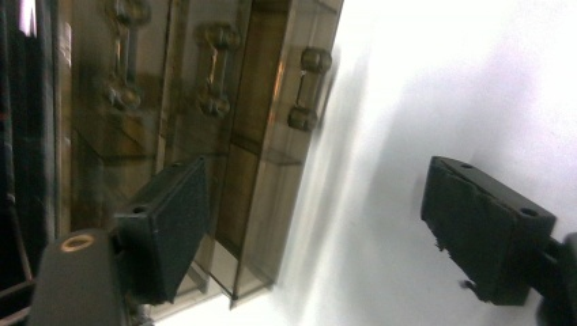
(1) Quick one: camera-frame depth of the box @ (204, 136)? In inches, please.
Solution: 4.5 inches or so.
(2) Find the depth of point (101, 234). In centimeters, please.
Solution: 6.4 centimeters.
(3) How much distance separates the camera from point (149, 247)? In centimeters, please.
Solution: Depth: 6.4 centimeters.
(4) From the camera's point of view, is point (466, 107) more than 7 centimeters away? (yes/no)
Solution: yes
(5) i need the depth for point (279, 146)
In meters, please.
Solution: Its depth is about 0.138 meters.
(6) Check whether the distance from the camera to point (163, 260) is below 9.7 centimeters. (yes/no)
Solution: yes
